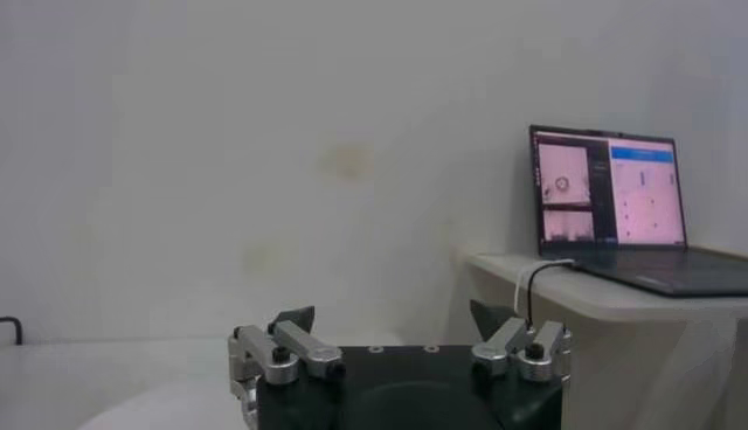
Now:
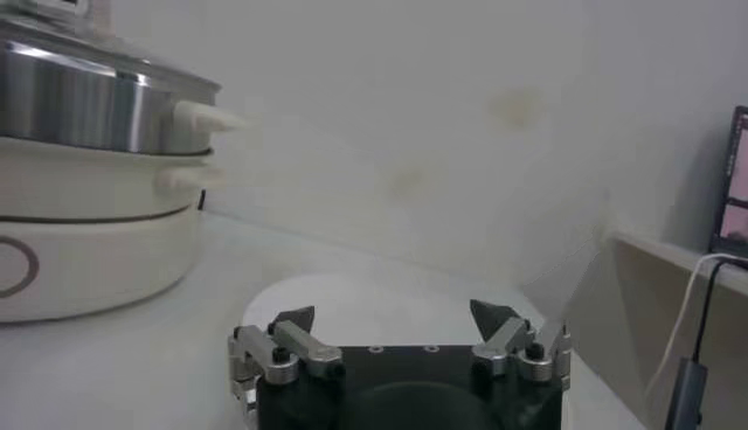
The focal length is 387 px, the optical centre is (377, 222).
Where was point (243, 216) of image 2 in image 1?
[76, 337]
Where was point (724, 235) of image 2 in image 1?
[548, 238]
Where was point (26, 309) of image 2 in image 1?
out of view
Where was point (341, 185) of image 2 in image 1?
[184, 276]
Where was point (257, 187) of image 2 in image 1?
[86, 301]
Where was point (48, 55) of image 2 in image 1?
out of view
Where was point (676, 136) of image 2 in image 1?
[491, 159]
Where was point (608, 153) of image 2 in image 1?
[438, 186]
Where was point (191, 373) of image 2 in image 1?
out of view
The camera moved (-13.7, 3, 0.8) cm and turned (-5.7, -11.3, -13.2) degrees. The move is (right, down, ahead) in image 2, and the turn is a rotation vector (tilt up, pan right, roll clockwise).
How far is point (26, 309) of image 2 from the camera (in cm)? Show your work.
Same point in image 1: out of view, so can't triangulate
Estimated depth ≈ 29.6 cm
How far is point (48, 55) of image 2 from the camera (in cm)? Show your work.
Same point in image 1: out of view, so can't triangulate
Estimated depth ≈ 26.0 cm
